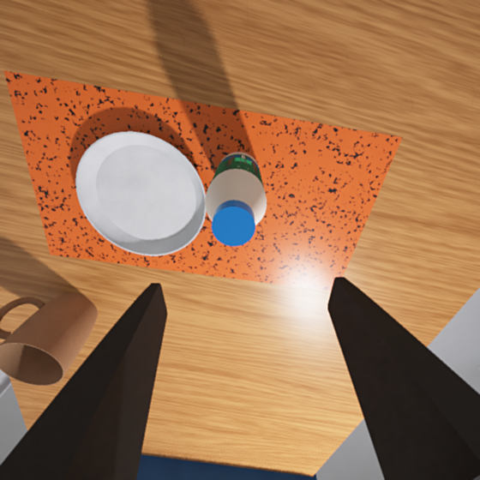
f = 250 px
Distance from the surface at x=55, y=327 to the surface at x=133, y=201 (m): 0.201 m
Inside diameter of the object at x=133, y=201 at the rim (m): 0.150 m
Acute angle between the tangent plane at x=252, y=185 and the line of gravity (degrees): 23°
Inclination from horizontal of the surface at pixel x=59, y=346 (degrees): 89°
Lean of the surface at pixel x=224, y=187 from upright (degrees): 24°
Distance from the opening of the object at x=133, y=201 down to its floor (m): 0.015 m
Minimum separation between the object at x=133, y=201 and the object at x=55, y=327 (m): 0.132 m
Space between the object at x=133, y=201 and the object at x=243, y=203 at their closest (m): 0.015 m
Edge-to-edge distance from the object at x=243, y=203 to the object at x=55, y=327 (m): 0.279 m
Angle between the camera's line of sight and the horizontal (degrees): 62°
